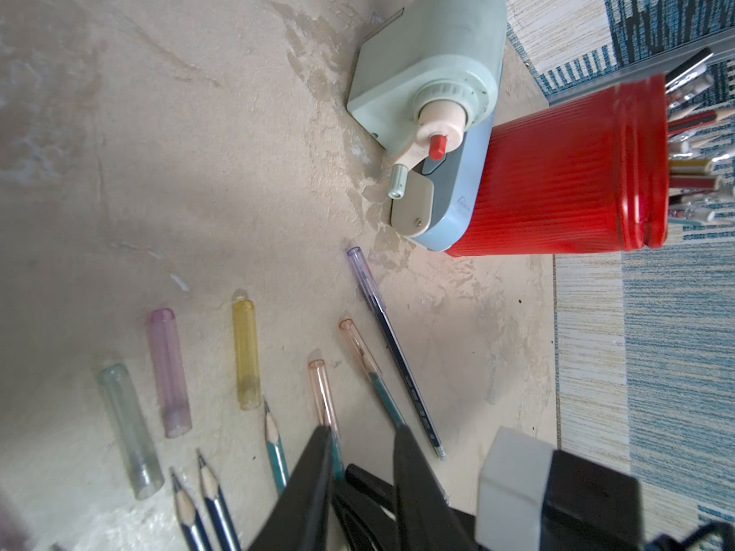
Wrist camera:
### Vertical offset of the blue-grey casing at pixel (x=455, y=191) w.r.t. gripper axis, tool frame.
Up 1.5 inches

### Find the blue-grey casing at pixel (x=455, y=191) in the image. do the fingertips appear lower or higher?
Lower

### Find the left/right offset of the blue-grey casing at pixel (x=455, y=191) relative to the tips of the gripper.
Right 2.3 inches

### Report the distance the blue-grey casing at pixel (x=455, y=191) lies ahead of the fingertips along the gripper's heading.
Approximately 5.6 inches

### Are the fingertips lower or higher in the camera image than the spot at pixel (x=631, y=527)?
Higher

